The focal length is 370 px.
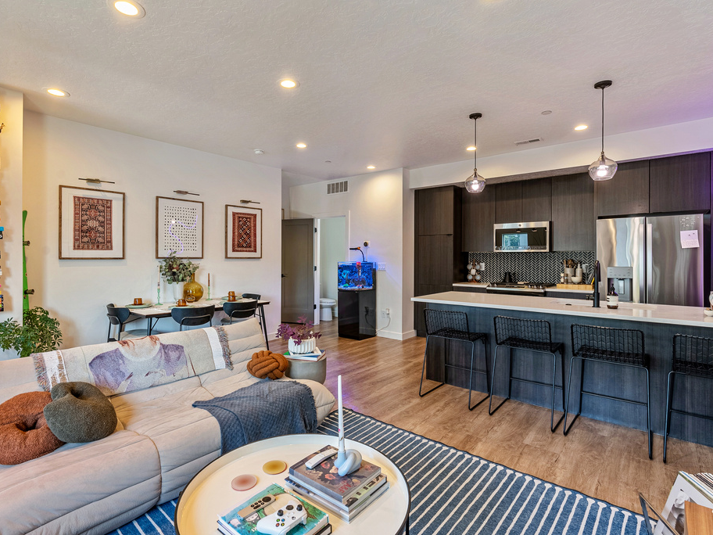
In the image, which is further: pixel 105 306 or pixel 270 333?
pixel 270 333

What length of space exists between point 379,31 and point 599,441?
3166 mm

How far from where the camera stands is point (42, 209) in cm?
369

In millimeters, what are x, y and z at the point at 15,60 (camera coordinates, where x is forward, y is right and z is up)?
(2658, -2505, 1517)

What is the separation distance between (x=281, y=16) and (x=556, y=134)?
11.4ft

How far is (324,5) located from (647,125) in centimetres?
385

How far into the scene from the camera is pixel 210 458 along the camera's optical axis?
1.99m

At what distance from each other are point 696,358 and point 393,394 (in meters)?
2.26

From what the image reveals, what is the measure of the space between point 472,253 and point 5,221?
19.2ft

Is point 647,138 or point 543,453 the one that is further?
point 647,138

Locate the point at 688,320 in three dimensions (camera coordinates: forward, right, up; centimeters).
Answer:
(261, 227, -36)

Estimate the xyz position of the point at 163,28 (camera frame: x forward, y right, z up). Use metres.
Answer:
(2.29, -1.21, 1.49)

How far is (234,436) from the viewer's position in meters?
2.09

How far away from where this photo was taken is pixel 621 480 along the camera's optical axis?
220 centimetres

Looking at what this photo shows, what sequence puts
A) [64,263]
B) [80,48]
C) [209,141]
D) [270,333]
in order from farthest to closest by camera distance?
[270,333] > [209,141] > [64,263] > [80,48]

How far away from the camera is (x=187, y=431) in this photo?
6.39ft

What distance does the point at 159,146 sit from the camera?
4572 mm

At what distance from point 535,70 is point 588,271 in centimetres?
340

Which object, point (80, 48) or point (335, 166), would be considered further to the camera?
point (335, 166)

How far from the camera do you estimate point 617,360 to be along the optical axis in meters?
2.62

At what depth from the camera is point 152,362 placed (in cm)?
251

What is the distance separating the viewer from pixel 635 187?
4446 mm

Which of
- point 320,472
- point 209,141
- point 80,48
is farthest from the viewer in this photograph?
point 209,141
